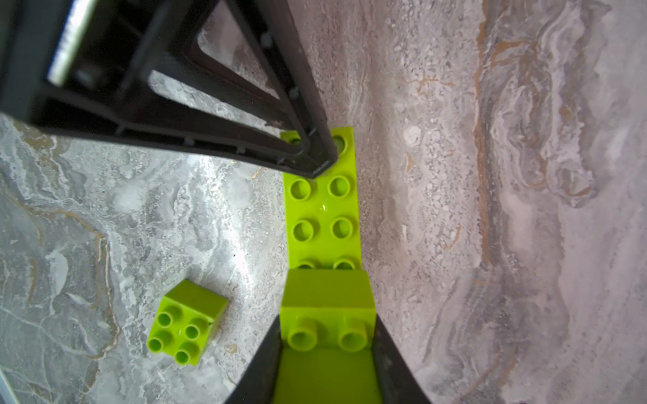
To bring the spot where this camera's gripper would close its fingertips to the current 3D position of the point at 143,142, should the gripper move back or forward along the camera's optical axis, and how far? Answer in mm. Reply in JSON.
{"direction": "back", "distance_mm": 33}

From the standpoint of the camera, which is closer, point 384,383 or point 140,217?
point 384,383

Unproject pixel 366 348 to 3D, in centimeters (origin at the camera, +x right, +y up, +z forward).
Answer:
(1.4, -4.7, 7.5)

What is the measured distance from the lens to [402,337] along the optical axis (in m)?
0.149

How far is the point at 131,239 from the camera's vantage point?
0.472ft

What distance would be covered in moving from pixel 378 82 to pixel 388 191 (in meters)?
0.058

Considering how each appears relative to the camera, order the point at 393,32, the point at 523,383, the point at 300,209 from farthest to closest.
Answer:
the point at 523,383 → the point at 393,32 → the point at 300,209

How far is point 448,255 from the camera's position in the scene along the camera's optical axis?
0.461 ft

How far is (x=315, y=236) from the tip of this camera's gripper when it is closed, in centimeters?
3.5

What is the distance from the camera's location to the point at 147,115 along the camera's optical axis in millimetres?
62

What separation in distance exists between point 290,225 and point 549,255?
0.523 feet

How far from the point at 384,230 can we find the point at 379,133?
2.13 inches

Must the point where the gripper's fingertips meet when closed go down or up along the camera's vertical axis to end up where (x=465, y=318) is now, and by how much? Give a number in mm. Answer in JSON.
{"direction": "down", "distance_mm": 22}

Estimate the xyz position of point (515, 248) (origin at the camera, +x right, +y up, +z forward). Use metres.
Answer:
(0.118, -0.029, 0.139)

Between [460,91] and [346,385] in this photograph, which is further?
[460,91]

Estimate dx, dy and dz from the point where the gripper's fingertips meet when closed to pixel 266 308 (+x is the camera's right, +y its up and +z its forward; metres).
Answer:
(-0.038, -0.017, 0.054)

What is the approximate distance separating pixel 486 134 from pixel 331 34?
0.334 feet

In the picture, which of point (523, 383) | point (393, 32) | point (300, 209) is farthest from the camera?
point (523, 383)

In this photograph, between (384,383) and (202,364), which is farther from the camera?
(202,364)

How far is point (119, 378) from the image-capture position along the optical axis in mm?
159

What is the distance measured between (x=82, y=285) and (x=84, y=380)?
67 mm

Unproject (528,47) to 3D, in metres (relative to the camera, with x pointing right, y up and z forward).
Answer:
(0.111, 0.076, 0.123)

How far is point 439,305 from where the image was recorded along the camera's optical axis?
145 mm

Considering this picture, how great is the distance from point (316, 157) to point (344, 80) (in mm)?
63

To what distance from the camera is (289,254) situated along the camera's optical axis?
0.324 feet

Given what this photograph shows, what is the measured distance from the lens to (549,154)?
0.131 m

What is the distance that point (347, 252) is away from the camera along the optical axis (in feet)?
0.320
